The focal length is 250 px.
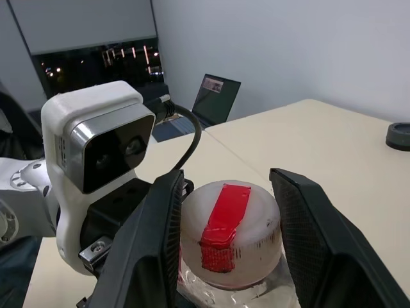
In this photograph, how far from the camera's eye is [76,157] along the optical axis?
11.6 centimetres

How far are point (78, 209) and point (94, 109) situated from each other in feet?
0.231

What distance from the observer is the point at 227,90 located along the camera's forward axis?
0.991m

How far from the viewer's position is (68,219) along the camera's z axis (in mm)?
152

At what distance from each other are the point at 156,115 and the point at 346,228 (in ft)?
0.360

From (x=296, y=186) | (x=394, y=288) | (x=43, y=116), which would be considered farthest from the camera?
(x=43, y=116)

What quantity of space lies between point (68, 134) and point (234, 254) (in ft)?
0.287

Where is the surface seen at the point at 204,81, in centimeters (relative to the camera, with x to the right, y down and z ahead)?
(1.6, -33.2, 113.6)

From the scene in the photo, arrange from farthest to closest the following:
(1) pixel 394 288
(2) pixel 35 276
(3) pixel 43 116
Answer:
(2) pixel 35 276, (3) pixel 43 116, (1) pixel 394 288

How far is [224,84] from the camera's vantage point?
1015mm

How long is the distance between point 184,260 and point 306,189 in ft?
0.167

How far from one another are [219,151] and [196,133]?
1.363 feet

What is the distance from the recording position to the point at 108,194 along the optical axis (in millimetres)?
161

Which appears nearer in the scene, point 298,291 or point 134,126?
point 298,291

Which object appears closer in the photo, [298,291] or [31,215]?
[298,291]

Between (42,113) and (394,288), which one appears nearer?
(394,288)

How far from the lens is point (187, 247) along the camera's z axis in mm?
88

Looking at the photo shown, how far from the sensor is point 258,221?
0.085 m

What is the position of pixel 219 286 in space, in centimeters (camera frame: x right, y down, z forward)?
(0.7, 4.8, 9.2)

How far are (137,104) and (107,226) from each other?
7.1 cm

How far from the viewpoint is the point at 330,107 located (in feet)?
2.419

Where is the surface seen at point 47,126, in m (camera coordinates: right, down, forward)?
(-0.072, -0.013, 0.117)

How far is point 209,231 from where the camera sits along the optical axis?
8.4 cm
